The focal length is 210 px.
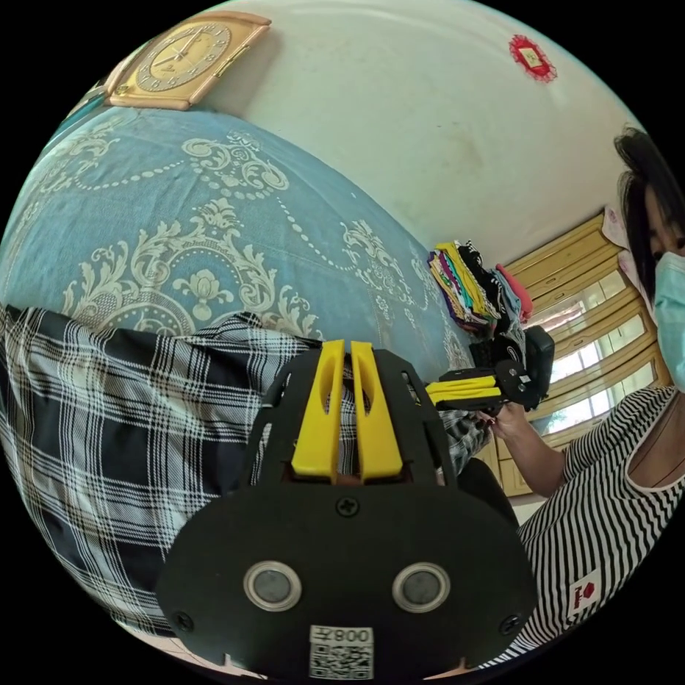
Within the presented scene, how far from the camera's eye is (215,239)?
0.258 metres

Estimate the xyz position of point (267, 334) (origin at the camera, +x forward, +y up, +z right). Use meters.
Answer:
(0.230, 0.009, -0.086)

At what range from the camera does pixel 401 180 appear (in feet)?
2.728

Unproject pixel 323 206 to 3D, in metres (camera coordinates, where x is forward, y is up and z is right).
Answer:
(0.525, 0.390, -0.056)

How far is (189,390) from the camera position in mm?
160

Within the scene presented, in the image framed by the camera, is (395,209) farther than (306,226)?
Yes

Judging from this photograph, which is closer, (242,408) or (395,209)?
(242,408)

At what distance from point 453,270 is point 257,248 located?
3.391 ft

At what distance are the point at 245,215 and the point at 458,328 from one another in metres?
1.068

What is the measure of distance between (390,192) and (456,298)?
653mm

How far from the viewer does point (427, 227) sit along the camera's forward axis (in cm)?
114.2

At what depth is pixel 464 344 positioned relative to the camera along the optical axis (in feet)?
3.237

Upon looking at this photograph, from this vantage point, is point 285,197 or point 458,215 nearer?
point 285,197

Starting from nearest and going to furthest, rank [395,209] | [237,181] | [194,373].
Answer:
1. [194,373]
2. [237,181]
3. [395,209]

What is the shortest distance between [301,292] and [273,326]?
90mm

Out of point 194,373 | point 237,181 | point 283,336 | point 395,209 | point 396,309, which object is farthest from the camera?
point 395,209

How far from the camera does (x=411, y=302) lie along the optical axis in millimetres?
655

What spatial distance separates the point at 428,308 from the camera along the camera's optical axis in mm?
769

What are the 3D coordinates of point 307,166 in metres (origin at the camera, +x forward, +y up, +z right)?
(0.586, 0.630, -0.129)

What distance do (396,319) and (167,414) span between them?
0.505m

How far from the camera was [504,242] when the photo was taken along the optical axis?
128.1cm

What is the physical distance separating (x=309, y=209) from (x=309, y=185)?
15.4 centimetres

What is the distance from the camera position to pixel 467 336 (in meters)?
1.108
